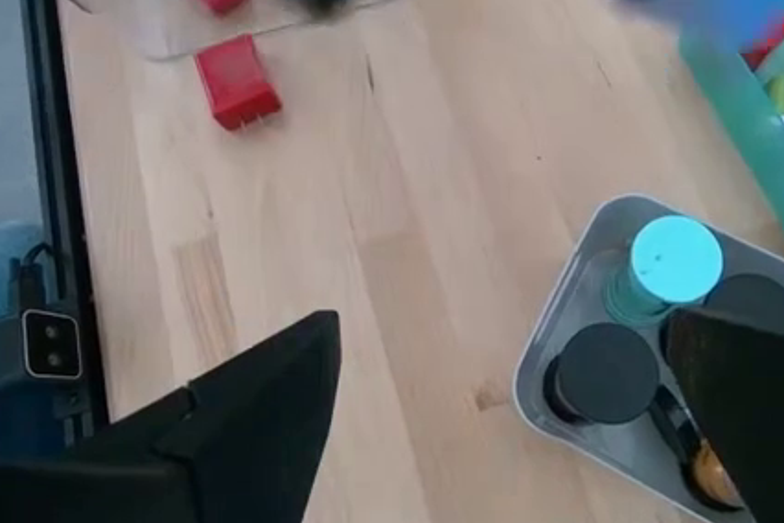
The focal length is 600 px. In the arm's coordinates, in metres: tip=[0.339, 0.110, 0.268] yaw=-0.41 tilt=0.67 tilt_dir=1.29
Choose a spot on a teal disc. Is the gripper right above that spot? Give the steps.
Teal disc: at (678, 256)
Where the gripper would land: (519, 392)
Error right in the picture ≈ 0.080 m
Error up in the picture ≈ 0.063 m
Picture right, in the arm's axes = (cos(yaw), sin(yaw)) = (cos(-0.41), sin(-0.41)) = (0.917, -0.399)
Picture up, in the arm's axes = (-sin(yaw), cos(yaw)) = (0.399, 0.917)
Move = error right × picture right + error up × picture up = 0.080 × (0.917, -0.399) + 0.063 × (0.399, 0.917) = (0.098, 0.026) m
New position = tip + move = (0.339, 0.110) + (0.098, 0.026) = (0.437, 0.136) m
Distance to move = √(0.098² + 0.026²) = 0.101 m
Lined up (within 0.02 m)? 0.101 ≥ 0.02, so no
